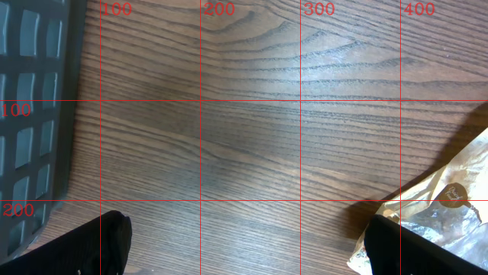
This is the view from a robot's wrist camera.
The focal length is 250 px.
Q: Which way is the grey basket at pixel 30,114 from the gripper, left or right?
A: I'm going with left.
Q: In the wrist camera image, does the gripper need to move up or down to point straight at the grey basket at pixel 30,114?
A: Up, toward the grey basket at pixel 30,114.
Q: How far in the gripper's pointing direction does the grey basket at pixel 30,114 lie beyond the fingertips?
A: Close to 8.1 cm.
